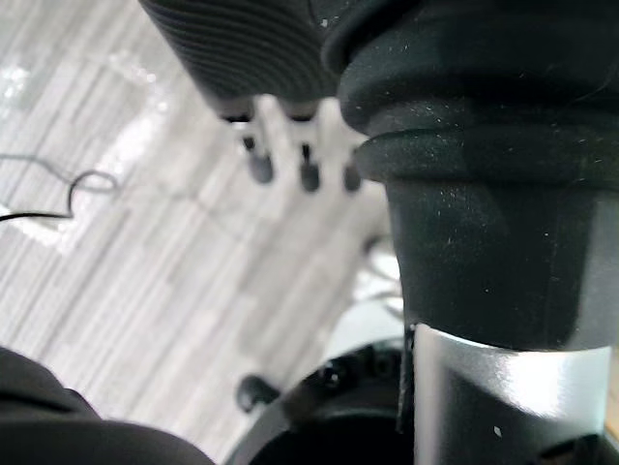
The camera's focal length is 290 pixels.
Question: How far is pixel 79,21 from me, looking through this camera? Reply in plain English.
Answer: In this image, the depth of pixel 79,21 is roughly 0.575 metres.

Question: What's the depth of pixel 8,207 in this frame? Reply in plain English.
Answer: Judging by eye, pixel 8,207 is 0.586 metres from the camera.

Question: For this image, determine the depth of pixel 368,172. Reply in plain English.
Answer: From where the picture was taken, pixel 368,172 is about 0.079 metres away.

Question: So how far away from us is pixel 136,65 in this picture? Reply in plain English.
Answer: Along the camera's viewing axis, pixel 136,65 is 0.574 metres out.

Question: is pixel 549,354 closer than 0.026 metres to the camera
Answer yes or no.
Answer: no

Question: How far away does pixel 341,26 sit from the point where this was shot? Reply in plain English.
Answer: The range from the camera to pixel 341,26 is 0.063 metres.

